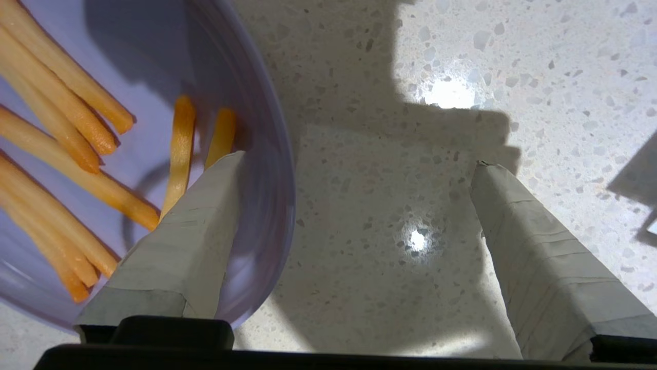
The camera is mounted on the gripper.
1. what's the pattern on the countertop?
speckled, small grey and tan flecks
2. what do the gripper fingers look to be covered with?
pale, wrinkled tape or wrap
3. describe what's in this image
Two pale-wrapped gripper fingers are spread over a speckled counter, with the left one over a purple plate holding several orange, fry-like sticks.
4. If I'm looking through this camera, how far away is the sticks located at <178, 144>, in millimeters? Digits only.
139
